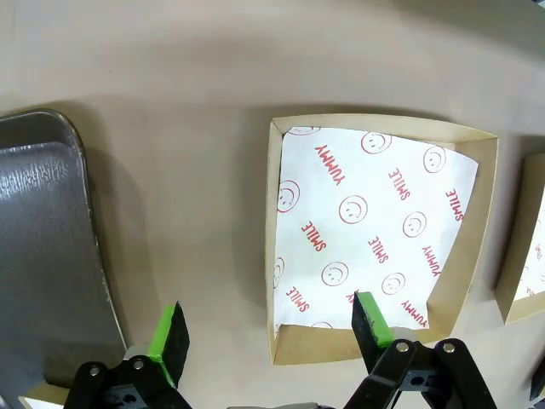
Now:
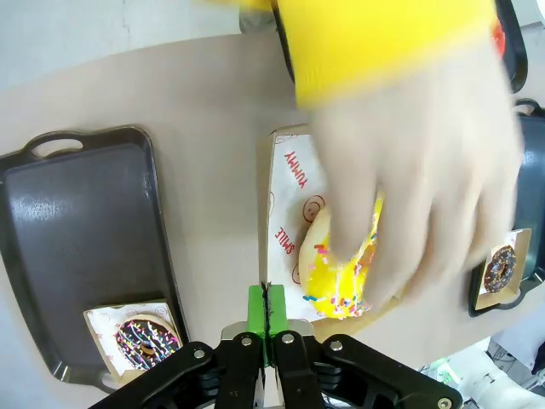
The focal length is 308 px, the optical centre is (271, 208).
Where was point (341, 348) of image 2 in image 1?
on the gripper
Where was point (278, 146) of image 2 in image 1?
moved
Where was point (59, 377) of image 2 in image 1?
out of view
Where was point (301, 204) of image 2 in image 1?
moved
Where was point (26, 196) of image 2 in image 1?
out of view
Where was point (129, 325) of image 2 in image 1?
out of view
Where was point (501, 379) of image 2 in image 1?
out of view
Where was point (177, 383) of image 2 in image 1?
on the gripper
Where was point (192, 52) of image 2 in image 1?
out of view
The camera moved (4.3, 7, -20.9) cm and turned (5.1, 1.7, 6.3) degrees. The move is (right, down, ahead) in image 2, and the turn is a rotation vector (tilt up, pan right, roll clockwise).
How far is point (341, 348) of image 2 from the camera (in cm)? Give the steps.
In image 1: it moves with the camera, so can't triangulate
Estimated depth ≈ 9.7 cm
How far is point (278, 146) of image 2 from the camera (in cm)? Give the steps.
In image 1: it moved, so can't triangulate
Estimated depth ≈ 14.9 cm
